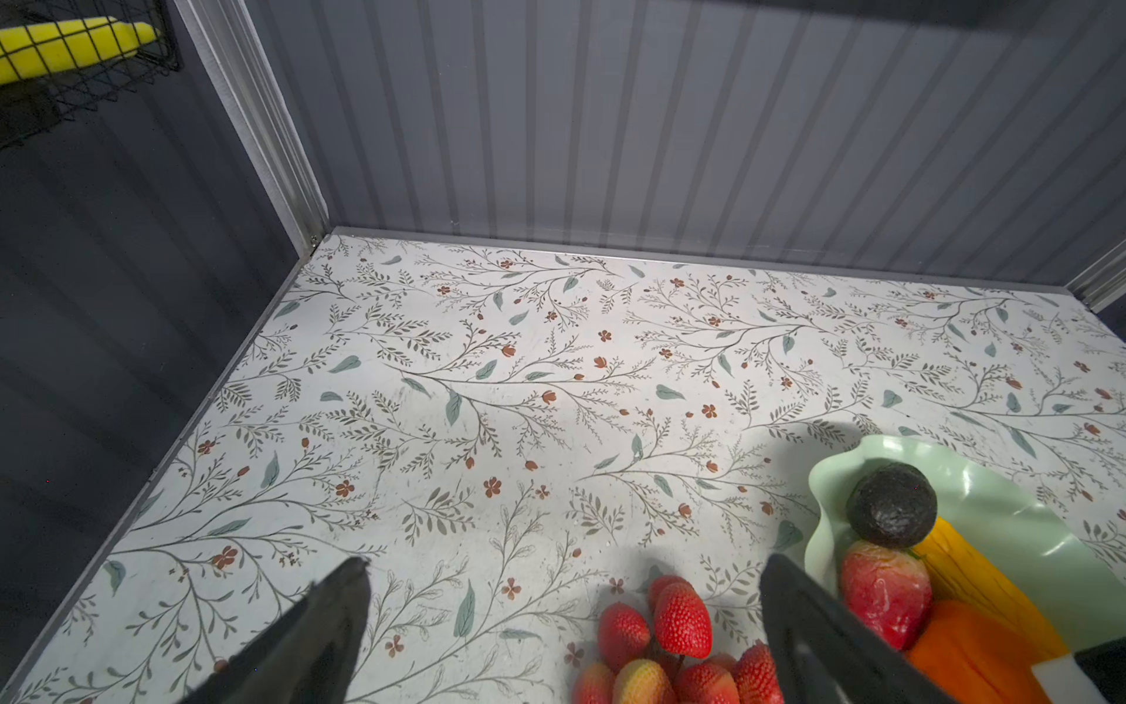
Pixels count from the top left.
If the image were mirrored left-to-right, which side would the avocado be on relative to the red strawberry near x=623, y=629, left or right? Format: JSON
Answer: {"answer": "left"}
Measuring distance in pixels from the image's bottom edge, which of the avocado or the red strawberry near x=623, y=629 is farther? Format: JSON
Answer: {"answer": "the avocado"}
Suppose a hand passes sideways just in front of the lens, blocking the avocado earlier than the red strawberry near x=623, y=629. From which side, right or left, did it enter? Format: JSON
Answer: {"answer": "right"}
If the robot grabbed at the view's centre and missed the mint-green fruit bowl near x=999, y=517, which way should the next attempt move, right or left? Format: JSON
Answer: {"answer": "right"}
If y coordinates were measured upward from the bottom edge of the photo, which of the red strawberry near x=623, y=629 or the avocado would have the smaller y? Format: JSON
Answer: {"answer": "the red strawberry"}
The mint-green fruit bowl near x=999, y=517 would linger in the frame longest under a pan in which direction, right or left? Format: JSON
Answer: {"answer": "right"}
